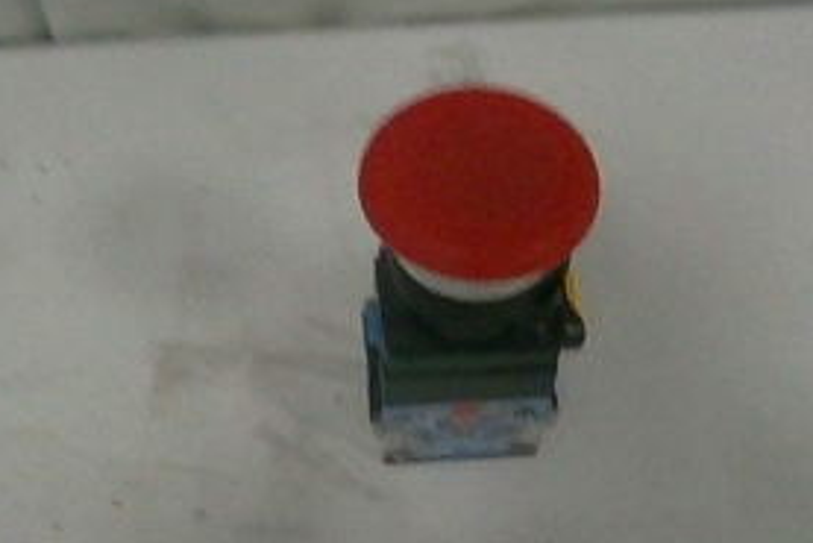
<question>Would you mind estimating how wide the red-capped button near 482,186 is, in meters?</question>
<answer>Around 0.037 meters</answer>
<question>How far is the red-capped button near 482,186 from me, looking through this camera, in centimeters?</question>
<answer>Around 18.2 centimeters</answer>
